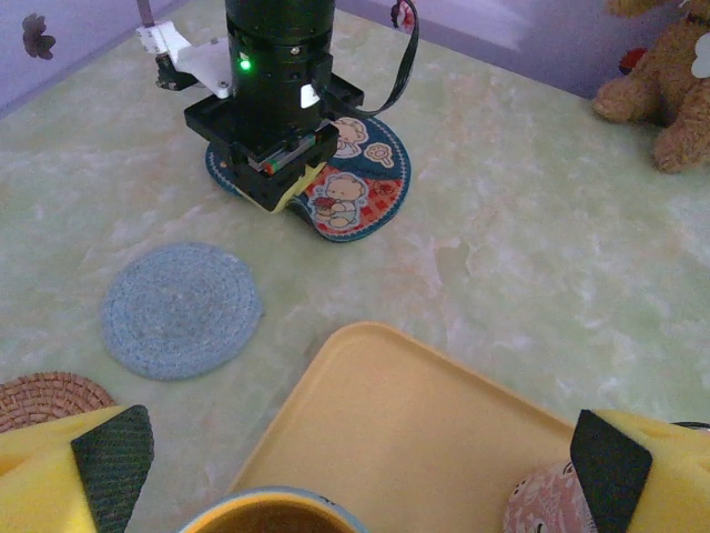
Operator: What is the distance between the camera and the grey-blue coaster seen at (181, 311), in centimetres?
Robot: 30.2 centimetres.
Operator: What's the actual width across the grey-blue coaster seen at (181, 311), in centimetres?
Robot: About 10.4 centimetres.
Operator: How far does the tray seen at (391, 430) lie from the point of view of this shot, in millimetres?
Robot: 271 millimetres or so.
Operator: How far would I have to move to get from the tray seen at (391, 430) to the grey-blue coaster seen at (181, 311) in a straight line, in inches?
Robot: Estimated: 6.4 inches.
